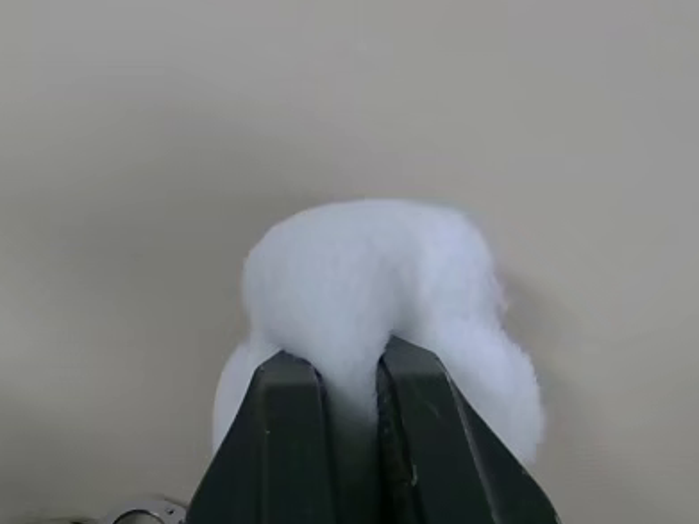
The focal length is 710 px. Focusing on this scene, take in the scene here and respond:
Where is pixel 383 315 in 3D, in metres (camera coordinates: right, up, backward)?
(0.004, -0.007, -0.086)

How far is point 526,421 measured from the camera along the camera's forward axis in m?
0.10

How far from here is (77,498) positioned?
0.11 meters

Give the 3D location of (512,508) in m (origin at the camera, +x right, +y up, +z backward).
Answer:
(0.015, -0.022, -0.065)

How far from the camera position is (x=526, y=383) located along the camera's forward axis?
100mm

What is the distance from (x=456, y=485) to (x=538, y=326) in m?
0.05

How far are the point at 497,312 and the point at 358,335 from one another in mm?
31

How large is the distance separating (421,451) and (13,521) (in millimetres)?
79

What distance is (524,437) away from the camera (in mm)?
98

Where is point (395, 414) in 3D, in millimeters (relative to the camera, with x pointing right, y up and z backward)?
(5, -16, -72)

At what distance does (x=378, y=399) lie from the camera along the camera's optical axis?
0.08 metres

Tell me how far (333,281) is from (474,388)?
0.02 metres

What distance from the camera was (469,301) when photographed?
9.8 centimetres

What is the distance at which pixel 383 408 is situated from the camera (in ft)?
0.25

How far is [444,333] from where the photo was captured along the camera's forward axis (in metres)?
0.09

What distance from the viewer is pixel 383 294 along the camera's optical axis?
87 mm
